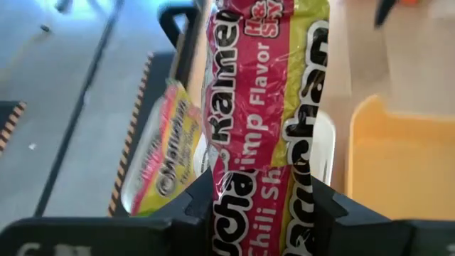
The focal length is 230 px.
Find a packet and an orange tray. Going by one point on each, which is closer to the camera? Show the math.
Packet: pixel (267, 34), depth ≈ 6.5 cm
Orange tray: pixel (400, 173), depth ≈ 24.7 cm
Depths: 6.5 < 24.7
Closer: packet
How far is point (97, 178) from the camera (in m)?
1.326
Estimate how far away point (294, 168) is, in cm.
6.6
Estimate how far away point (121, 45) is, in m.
1.735
